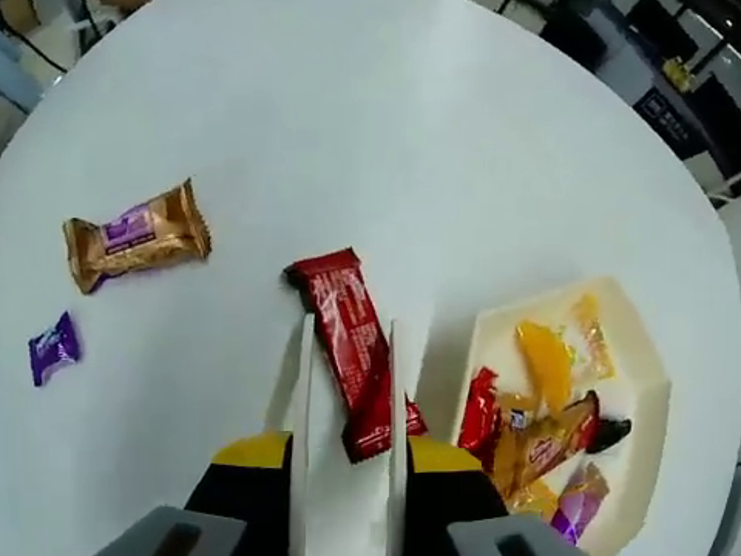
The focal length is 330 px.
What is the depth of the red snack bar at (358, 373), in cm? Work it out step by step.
True span ≈ 9.0 cm
Edges: (318, 256), (385, 450)
Span in pixels = √((385 − 318)² + (450 − 256)²) = 205 px
Depth = focal length × true span / span in pixels = 330 × 9.0 / 205 = 14.5 cm
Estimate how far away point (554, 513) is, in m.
0.123
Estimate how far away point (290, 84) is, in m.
0.191
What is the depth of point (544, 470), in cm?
11.7
